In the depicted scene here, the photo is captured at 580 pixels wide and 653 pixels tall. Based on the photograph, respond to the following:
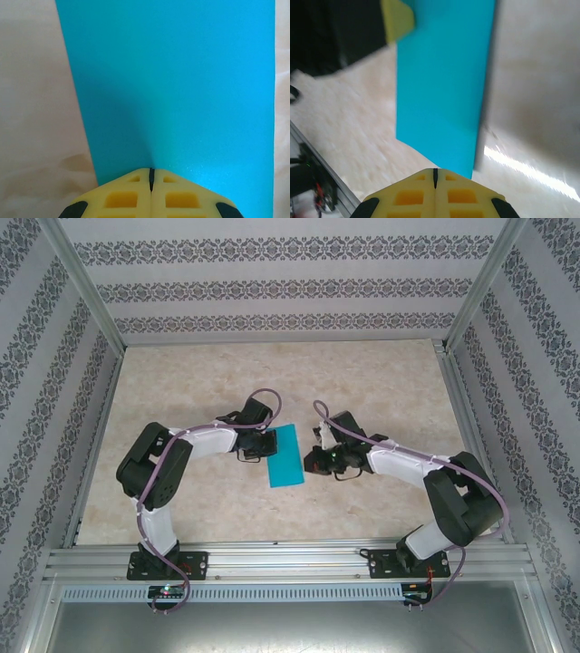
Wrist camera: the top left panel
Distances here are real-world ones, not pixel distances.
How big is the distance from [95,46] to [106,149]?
1.58 inches

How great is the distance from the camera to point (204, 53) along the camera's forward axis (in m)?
0.091

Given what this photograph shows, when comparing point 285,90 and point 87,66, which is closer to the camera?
point 87,66

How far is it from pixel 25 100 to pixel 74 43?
0.083 ft

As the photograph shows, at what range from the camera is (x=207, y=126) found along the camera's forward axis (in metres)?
0.100

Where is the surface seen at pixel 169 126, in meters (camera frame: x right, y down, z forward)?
(0.011, 0.008, 0.092)

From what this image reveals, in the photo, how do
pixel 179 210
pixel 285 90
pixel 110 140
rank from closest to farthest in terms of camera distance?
pixel 179 210
pixel 110 140
pixel 285 90

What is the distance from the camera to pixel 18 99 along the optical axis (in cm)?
6.9

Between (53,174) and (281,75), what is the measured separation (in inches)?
4.99

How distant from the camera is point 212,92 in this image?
0.318 feet

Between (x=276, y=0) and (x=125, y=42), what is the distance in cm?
8.6

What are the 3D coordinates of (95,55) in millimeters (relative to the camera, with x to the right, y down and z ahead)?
(-18, -19, 75)

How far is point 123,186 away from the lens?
7.5 cm

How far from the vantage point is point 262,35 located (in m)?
0.101

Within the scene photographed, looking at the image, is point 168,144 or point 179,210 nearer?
point 179,210

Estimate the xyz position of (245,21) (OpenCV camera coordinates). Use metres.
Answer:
(0.048, -0.041, 0.095)

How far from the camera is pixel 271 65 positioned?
10.8 cm

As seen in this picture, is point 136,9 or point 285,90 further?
point 285,90

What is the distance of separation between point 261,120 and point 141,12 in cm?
8.8

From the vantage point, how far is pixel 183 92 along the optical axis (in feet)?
0.299

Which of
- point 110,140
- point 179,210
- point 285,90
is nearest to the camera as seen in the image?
point 179,210

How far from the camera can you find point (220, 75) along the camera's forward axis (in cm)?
9.7

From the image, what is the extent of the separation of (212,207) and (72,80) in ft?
0.204
